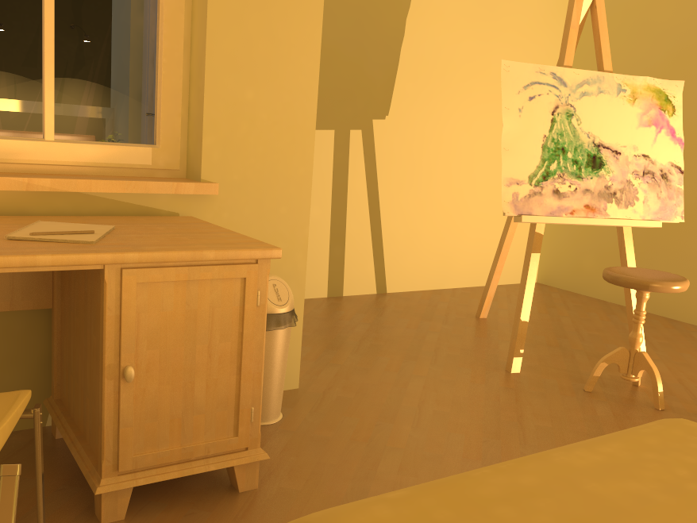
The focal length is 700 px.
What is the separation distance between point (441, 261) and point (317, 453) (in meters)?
2.96

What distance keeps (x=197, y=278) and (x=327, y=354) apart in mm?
1647

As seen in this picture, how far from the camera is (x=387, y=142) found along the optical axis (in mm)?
4639

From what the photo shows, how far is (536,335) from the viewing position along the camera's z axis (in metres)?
4.05

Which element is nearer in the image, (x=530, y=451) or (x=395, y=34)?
(x=530, y=451)

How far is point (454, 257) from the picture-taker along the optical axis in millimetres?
5161

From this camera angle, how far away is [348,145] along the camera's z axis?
4479 millimetres

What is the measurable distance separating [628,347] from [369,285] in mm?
1676

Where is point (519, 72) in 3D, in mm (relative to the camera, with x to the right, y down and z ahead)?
(797, -880, 3293)

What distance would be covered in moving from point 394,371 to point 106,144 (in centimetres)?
160

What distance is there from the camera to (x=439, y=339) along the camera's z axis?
3808 millimetres

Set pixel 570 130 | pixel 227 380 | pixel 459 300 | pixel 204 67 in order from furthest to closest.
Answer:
pixel 459 300, pixel 570 130, pixel 204 67, pixel 227 380

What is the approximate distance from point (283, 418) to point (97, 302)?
3.18 feet

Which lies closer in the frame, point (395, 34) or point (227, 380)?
point (227, 380)

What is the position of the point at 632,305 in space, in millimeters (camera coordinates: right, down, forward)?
(1425, 219, 3546)

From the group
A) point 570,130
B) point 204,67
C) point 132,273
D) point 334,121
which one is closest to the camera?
point 132,273

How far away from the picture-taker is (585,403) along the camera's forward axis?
2.99m

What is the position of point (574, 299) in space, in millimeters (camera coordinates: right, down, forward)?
(1642, 277, 5135)

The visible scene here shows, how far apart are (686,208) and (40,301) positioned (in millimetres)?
4028

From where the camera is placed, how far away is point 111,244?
1794mm

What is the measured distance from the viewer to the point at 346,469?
2225mm

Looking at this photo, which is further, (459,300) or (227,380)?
(459,300)

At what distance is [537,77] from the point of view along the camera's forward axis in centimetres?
332
